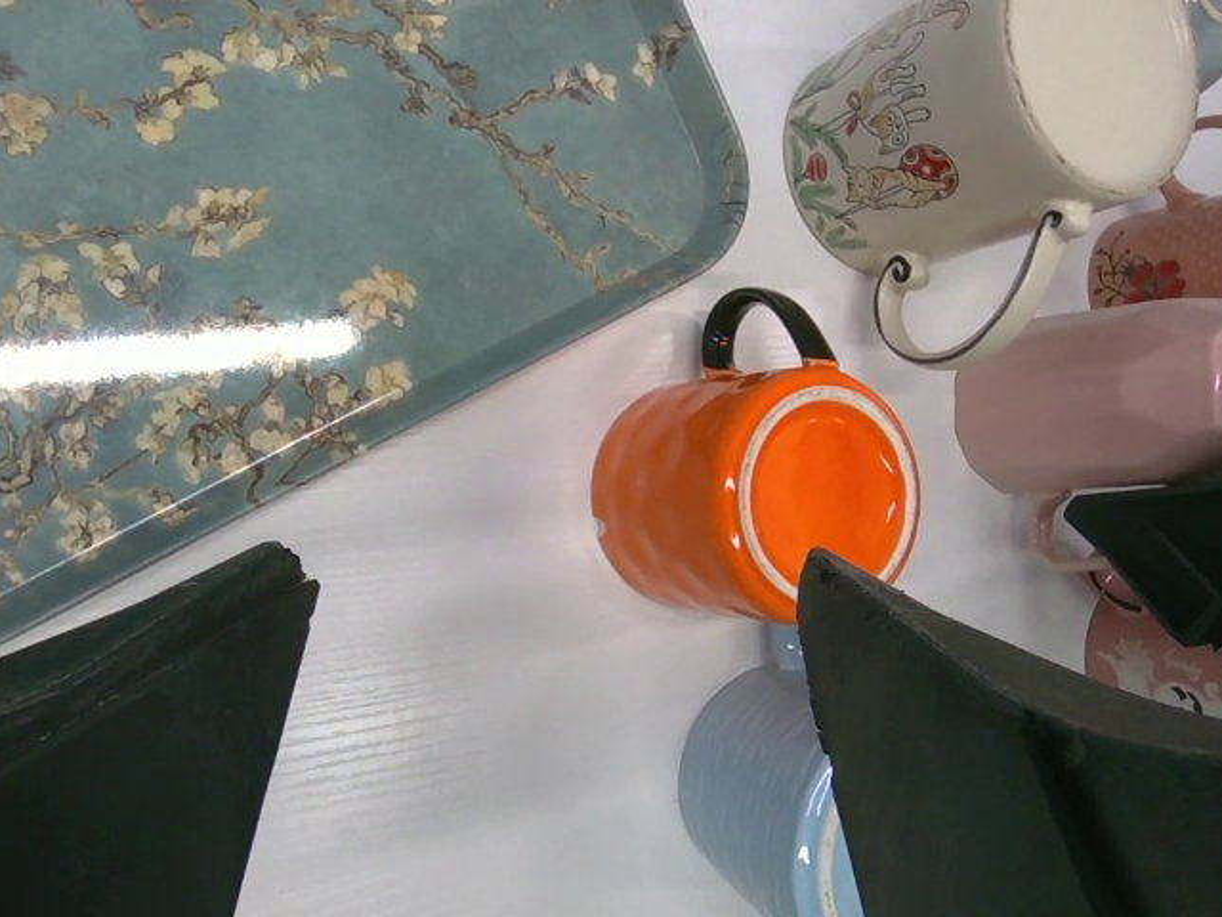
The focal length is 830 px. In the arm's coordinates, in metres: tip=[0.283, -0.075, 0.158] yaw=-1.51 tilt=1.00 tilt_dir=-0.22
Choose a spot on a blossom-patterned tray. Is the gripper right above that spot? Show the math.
Blossom-patterned tray: at (172, 234)
Where the gripper would land: (398, 537)
Offset right in the picture ≈ -0.073 m
Offset up in the picture ≈ 0.096 m
Picture right, in the arm's axes = (cos(yaw), sin(yaw)) = (cos(-1.51), sin(-1.51)) = (0.061, -0.998)
Picture up, in the arm's axes = (-sin(yaw), cos(yaw)) = (0.998, 0.061)
Move = offset right × picture right + offset up × picture up = -0.073 × (0.061, -0.998) + 0.096 × (0.998, 0.061) = (0.091, 0.079) m
New position = tip + move = (0.283, -0.075) + (0.091, 0.079) = (0.374, 0.004) m
Length of the move = √(0.091² + 0.079²) = 0.121 m
Lined up (within 0.02 m)? 0.121 ≥ 0.02, so no
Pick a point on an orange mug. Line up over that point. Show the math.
Orange mug: at (757, 463)
Where the gripper would land: (398, 537)
Offset right in the picture ≈ 0.092 m
Offset up in the picture ≈ 0.023 m
Picture right, in the arm's axes = (cos(yaw), sin(yaw)) = (cos(-1.51), sin(-1.51)) = (0.061, -0.998)
Picture up, in the arm's axes = (-sin(yaw), cos(yaw)) = (0.998, 0.061)
Move = offset right × picture right + offset up × picture up = 0.092 × (0.061, -0.998) + 0.023 × (0.998, 0.061) = (0.029, -0.090) m
New position = tip + move = (0.283, -0.075) + (0.029, -0.090) = (0.312, -0.165) m
Length of the move = √(0.029² + (-0.090)²) = 0.095 m
Already lined up (within 0.02 m)? 0.095 ≥ 0.02, so no
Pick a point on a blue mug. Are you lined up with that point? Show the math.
Blue mug: at (757, 774)
Where the gripper would land: (398, 537)
Offset right in the picture ≈ 0.116 m
Offset up in the picture ≈ -0.081 m
Picture right, in the arm's axes = (cos(yaw), sin(yaw)) = (cos(-1.51), sin(-1.51)) = (0.061, -0.998)
Picture up, in the arm's axes = (-sin(yaw), cos(yaw)) = (0.998, 0.061)
Move = offset right × picture right + offset up × picture up = 0.116 × (0.061, -0.998) + (-0.081) × (0.998, 0.061) = (-0.074, -0.121) m
New position = tip + move = (0.283, -0.075) + (-0.074, -0.121) = (0.209, -0.196) m
Length of the move = √((-0.074)² + (-0.121)²) = 0.142 m
Lined up (within 0.02 m)? 0.142 ≥ 0.02, so no
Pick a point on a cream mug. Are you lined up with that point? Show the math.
Cream mug: at (993, 119)
Where the gripper would land: (398, 537)
Offset right in the picture ≈ 0.175 m
Offset up in the picture ≈ 0.138 m
Picture right, in the arm's axes = (cos(yaw), sin(yaw)) = (cos(-1.51), sin(-1.51)) = (0.061, -0.998)
Picture up, in the arm's axes = (-sin(yaw), cos(yaw)) = (0.998, 0.061)
Move = offset right × picture right + offset up × picture up = 0.175 × (0.061, -0.998) + 0.138 × (0.998, 0.061) = (0.148, -0.166) m
New position = tip + move = (0.283, -0.075) + (0.148, -0.166) = (0.431, -0.241) m
Length of the move = √(0.148² + (-0.166)²) = 0.222 m
Lined up (within 0.02 m)? 0.222 ≥ 0.02, so no
